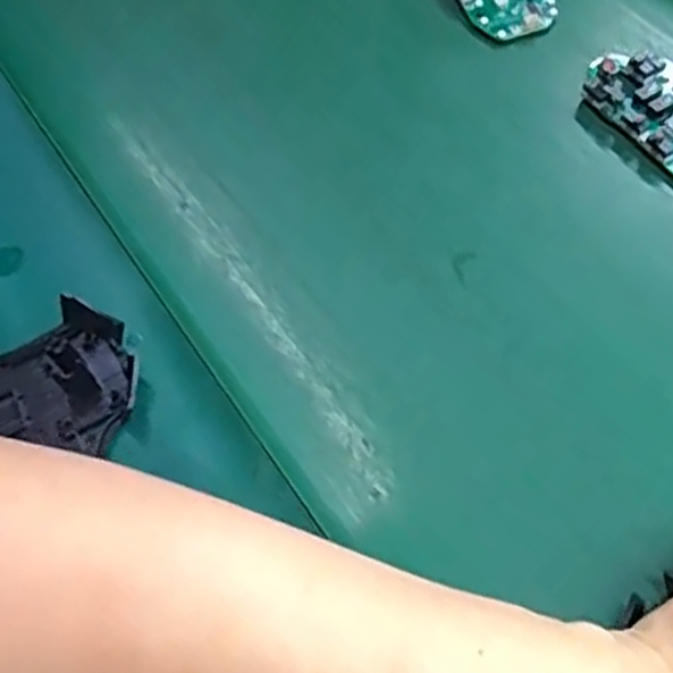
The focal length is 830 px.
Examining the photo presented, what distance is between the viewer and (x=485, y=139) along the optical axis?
15.03 inches

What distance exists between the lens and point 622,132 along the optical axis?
37.0 cm

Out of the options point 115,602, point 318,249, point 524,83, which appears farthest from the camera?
point 524,83

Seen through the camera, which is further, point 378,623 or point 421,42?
point 421,42

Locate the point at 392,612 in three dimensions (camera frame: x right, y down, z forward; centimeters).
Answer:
(1.3, 6.3, 18.8)

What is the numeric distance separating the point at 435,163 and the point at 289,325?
4.19 inches

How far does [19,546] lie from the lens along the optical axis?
178 mm

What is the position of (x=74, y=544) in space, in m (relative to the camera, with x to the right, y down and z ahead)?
(-0.056, 0.045, 0.181)

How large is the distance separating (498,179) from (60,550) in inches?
10.18

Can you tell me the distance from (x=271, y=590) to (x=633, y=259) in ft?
0.750

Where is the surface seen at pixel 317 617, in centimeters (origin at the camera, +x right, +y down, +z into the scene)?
(-0.4, 6.2, 18.3)

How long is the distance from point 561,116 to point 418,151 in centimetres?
6.9

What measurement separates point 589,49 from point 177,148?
0.676 ft

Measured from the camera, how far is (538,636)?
0.635 ft

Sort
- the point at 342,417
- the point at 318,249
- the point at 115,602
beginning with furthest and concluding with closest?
the point at 318,249 → the point at 342,417 → the point at 115,602

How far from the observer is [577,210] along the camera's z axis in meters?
0.357

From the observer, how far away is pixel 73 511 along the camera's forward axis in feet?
0.615

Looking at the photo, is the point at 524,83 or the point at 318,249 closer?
the point at 318,249

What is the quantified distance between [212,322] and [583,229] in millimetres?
162

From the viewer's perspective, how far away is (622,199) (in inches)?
14.07

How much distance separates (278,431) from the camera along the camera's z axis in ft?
1.019

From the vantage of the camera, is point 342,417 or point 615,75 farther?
point 615,75

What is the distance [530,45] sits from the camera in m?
0.407
